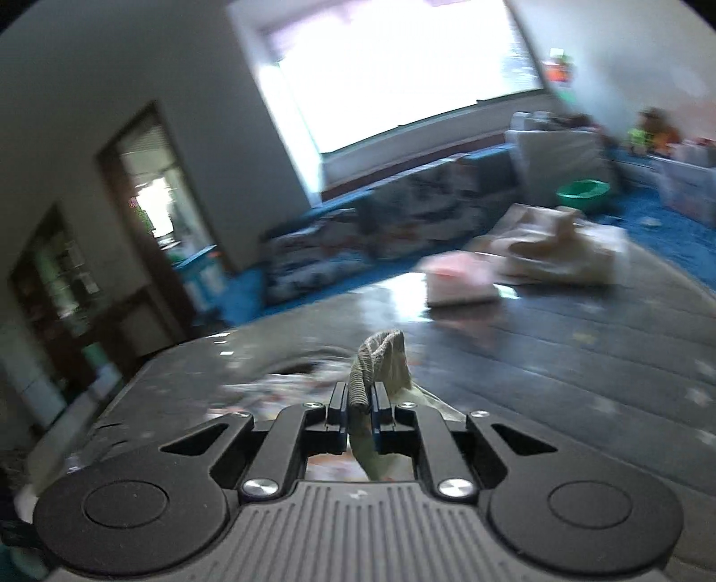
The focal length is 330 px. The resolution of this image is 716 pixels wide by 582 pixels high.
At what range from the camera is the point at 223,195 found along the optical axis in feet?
6.919

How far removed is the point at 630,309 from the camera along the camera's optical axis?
297mm

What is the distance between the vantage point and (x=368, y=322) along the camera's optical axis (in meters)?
0.542

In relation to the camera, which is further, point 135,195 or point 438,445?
point 135,195

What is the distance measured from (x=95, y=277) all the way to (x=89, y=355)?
168.5 cm

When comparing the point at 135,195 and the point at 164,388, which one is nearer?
the point at 164,388

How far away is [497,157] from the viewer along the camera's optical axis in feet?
5.494

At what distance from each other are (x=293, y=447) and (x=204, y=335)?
171.6cm

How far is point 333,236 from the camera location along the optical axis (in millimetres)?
1922

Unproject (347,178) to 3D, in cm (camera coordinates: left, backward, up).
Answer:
(7.7, -251.3, 104.9)

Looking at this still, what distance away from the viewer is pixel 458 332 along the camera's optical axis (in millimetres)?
416

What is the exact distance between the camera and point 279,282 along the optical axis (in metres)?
1.888

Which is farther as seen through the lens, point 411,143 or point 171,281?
point 171,281

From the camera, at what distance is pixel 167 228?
3.623 meters

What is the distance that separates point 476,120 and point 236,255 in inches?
83.15

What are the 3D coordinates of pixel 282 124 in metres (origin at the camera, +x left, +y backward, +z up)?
(0.503, -1.933, 1.234)

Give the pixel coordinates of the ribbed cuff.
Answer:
(380,358)

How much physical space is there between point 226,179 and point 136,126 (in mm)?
1026
